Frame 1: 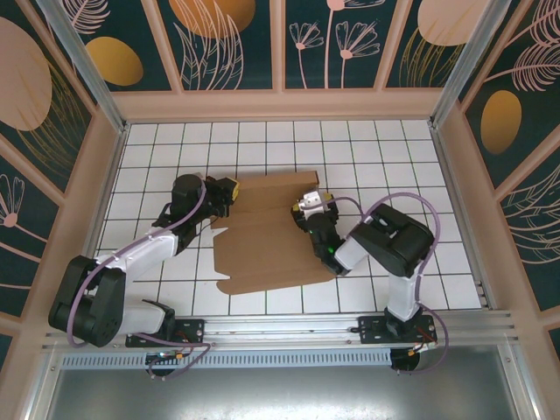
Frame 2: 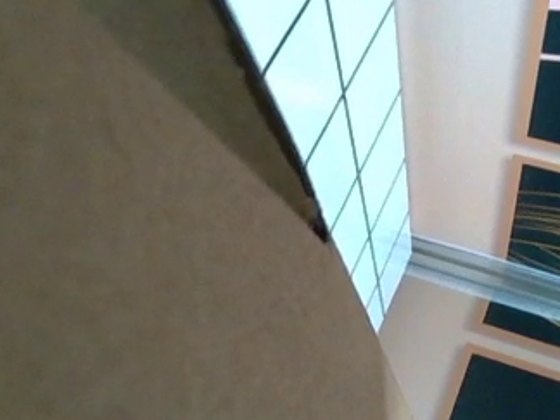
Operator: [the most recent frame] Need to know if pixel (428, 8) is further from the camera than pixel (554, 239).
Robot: No
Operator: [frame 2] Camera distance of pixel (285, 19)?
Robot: Estimated at 15.1in.
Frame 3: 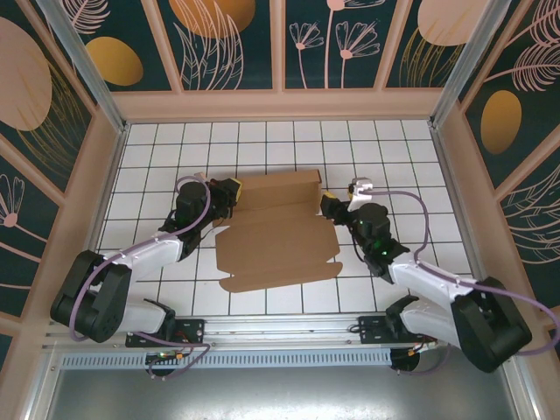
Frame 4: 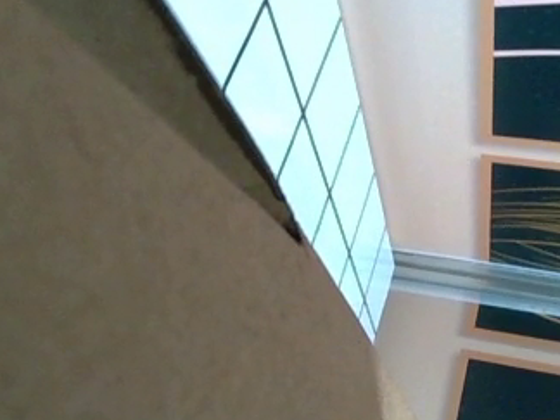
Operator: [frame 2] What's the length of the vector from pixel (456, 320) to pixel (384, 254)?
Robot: Around 8.2in, point to point.
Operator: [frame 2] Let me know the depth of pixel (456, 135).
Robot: Depth: 27.3in.
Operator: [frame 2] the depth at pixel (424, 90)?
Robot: It's 25.6in away.
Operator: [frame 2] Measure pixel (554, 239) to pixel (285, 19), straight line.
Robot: Looks like 20.4in.
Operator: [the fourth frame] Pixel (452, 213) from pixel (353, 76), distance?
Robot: Just about 10.7in.
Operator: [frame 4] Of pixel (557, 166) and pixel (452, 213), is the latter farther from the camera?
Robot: Yes
